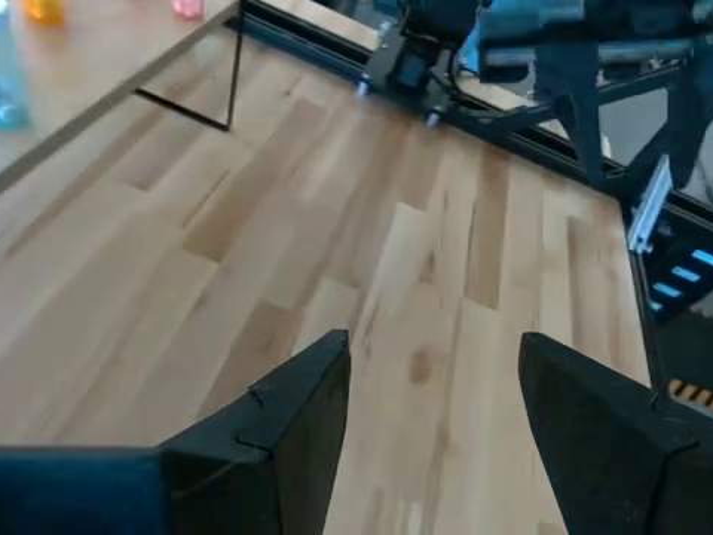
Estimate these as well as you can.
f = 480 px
Query: From where this photo was taken, how far away is pixel x=73, y=89 in cm? No need to be exact.
Result: 31 centimeters
Query: How far does pixel x=170, y=272 lie from the point of view of this shot in cm? No need to be exact.
Result: 42 centimeters
Query: At what distance from the camera does pixel x=704, y=329 appear in cm? No need to be exact.
Result: 189 centimeters
